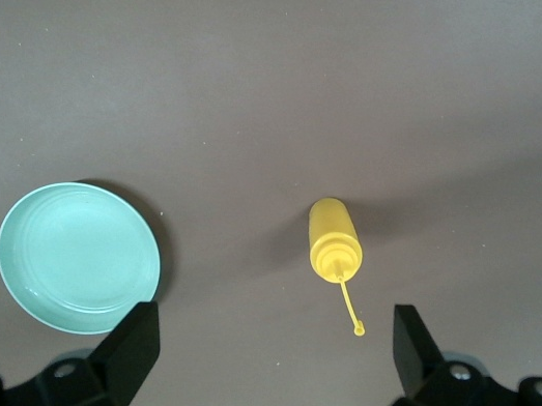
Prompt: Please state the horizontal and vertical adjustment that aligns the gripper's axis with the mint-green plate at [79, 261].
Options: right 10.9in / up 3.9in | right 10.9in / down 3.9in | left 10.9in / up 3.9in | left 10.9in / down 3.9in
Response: left 10.9in / down 3.9in

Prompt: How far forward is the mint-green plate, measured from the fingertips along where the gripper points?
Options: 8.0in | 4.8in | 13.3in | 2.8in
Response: 13.3in

